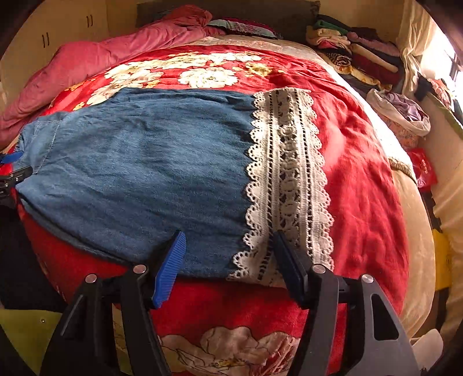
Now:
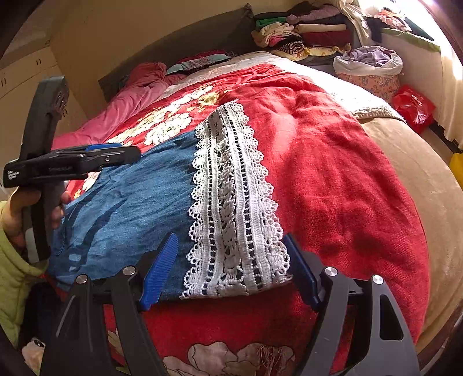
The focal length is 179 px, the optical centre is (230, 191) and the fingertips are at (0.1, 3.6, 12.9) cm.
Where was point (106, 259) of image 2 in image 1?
[112, 203]
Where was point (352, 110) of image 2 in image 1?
[387, 155]
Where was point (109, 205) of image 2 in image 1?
[127, 135]
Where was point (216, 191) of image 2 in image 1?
[277, 181]
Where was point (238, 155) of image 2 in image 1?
[304, 151]
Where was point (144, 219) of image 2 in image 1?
[176, 167]
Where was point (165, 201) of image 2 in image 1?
[209, 157]
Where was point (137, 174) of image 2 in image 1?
[173, 112]
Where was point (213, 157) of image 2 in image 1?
[275, 138]
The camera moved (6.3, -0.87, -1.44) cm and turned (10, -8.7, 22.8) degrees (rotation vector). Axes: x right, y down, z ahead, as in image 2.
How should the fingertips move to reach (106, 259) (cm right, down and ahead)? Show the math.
In image 1: (112, 203)
Lens distortion: too large to triangulate
Depth by eye ≈ 14.0 cm
Right of the camera ≈ -12.7 cm
Down from the camera ≈ 6.9 cm
From the fingertips = (right, down, depth) - fingertips = (-12.7, 6.9, 14.0) - (0.1, 3.6, 12.9) = (-12.8, 3.3, 1.1) cm
Would closing now pinch that exact spot? no
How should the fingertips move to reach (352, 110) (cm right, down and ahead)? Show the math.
In image 1: (387, 155)
Lens distortion: too large to triangulate
Depth by eye ≈ 18.0 cm
Right of the camera ≈ 16.5 cm
Down from the camera ≈ -10.9 cm
From the fingertips = (right, down, depth) - fingertips = (16.5, -10.9, 18.0) - (0.1, 3.6, 12.9) = (16.4, -14.5, 5.1) cm
Would closing now pinch that exact spot? no
